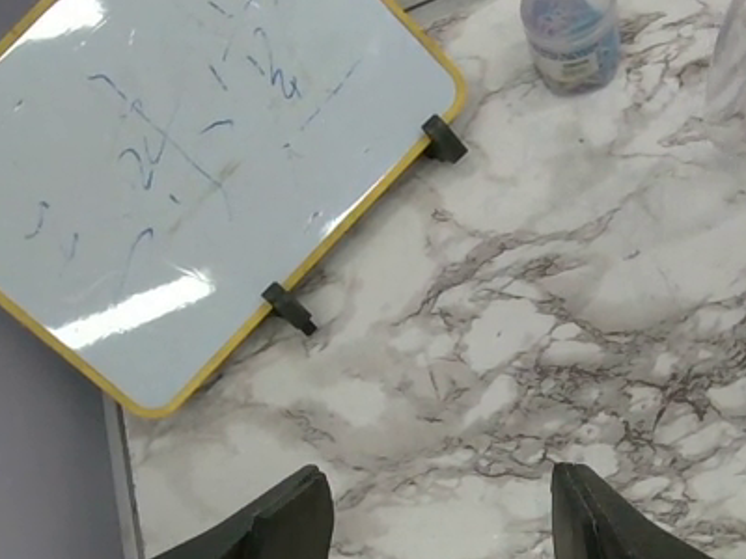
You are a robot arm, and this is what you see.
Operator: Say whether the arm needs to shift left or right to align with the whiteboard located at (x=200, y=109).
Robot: left
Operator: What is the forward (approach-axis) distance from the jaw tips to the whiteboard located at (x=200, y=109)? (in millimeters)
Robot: roughly 333 mm
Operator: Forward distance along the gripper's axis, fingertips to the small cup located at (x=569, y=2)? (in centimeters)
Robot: roughly 38.7 cm
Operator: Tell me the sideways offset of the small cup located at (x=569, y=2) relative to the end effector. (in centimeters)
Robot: right: 6.9 cm
